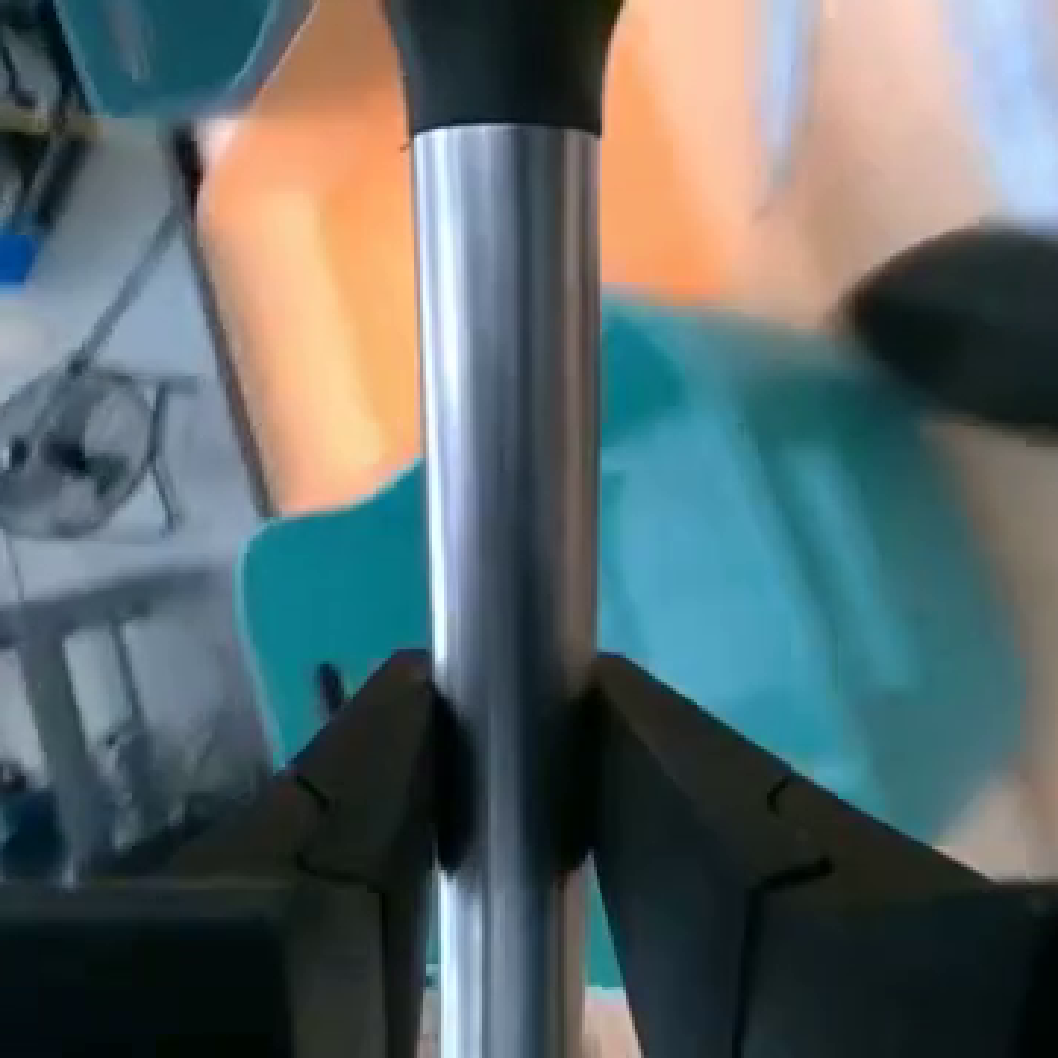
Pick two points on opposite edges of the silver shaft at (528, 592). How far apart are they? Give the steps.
True size ≈ 1.5 cm
Opposite edges: (433, 592), (592, 592)
Apparent size = 592 - 433 = 159 px
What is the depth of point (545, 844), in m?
0.092
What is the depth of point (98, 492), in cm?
292.6
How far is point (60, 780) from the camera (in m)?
2.636
